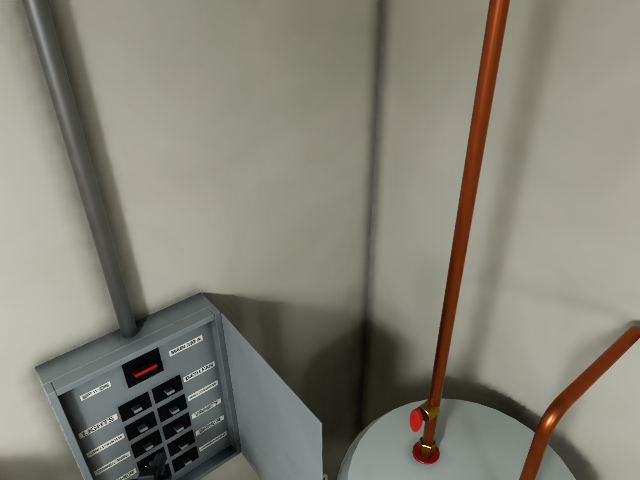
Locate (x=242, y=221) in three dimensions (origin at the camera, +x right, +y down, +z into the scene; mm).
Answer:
(-176, -42, 1182)

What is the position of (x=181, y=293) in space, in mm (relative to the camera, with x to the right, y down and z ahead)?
(-309, 119, 1157)

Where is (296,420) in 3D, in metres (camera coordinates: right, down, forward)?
(-0.044, 0.339, 0.974)

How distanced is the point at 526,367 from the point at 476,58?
70.8cm

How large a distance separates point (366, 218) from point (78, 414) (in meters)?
0.853

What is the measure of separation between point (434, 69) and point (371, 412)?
4.111 feet

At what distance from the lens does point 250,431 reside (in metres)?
1.258

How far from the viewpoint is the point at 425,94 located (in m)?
1.166

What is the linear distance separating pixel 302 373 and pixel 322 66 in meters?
0.909

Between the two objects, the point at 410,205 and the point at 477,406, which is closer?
the point at 477,406

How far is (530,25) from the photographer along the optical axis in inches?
36.40

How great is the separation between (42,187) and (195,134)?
0.947ft

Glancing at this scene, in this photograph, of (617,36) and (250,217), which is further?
(250,217)

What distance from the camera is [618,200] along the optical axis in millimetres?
913

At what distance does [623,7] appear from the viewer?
0.801 metres

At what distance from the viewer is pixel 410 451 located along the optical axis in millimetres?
1085

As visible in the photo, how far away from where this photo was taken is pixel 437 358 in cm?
91.9

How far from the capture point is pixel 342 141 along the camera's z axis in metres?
1.277

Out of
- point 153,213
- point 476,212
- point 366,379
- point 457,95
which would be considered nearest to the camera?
point 153,213

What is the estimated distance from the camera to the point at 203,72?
969 mm

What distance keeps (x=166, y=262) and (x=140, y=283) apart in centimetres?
6.7

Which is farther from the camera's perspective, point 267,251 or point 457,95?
point 267,251

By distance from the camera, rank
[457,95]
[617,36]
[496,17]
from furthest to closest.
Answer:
[457,95] > [617,36] > [496,17]
